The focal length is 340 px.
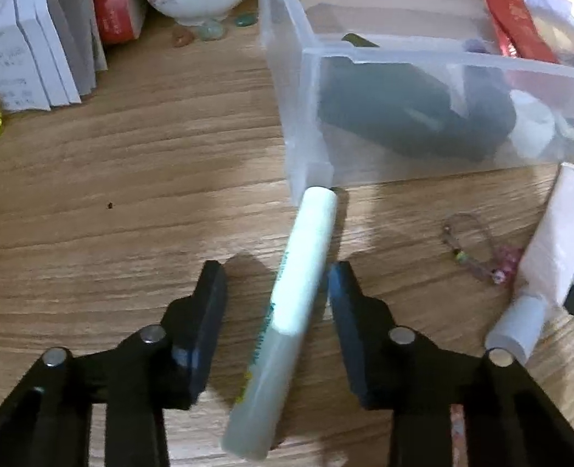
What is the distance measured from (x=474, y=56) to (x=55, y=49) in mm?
214

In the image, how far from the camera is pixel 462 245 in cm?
14.1

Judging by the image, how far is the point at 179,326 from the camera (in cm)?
8.4

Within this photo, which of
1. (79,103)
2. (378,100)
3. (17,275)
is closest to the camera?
(378,100)

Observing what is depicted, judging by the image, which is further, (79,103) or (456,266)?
(79,103)

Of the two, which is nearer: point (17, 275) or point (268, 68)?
point (17, 275)

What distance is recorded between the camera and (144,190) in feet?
0.495

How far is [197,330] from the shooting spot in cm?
8.2

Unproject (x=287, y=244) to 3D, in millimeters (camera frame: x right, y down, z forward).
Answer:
(0, 4, 131)

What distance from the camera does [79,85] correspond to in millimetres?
175

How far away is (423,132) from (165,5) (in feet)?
0.680

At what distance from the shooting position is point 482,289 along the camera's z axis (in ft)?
0.426

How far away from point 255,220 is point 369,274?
54 mm

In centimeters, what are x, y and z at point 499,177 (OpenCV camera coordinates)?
(12.0, -2.7, 16.2)

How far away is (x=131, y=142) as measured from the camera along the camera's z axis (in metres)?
0.167

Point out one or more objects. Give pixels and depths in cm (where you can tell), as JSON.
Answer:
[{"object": "pale green tube", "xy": [285, 315], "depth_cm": 11.3}, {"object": "pink tube", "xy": [559, 238], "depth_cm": 12.6}, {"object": "clear plastic bin", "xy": [570, 73]}]

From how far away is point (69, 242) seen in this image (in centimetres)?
13.5

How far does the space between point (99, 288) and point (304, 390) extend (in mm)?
92
